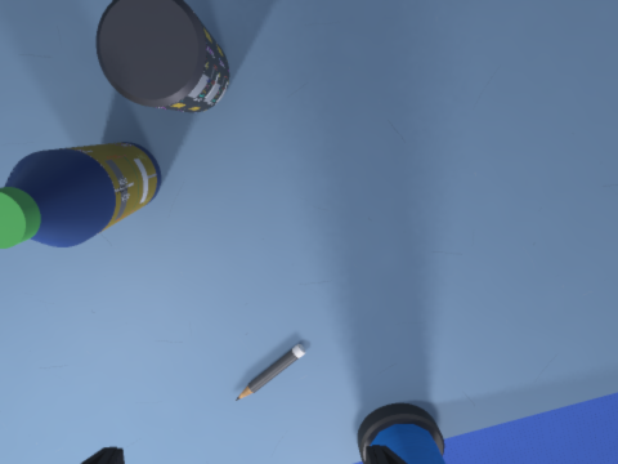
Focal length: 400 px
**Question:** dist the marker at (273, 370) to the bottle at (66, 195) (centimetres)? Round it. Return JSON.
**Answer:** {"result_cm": 27}

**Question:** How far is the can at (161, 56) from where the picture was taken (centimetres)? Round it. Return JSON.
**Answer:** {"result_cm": 23}

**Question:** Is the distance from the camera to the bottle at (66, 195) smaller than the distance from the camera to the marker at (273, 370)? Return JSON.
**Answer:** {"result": true}

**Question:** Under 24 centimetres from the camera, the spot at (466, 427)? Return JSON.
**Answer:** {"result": false}

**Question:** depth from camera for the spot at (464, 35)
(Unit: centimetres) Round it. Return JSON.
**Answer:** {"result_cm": 35}

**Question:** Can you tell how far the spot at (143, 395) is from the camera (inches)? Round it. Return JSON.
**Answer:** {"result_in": 17}

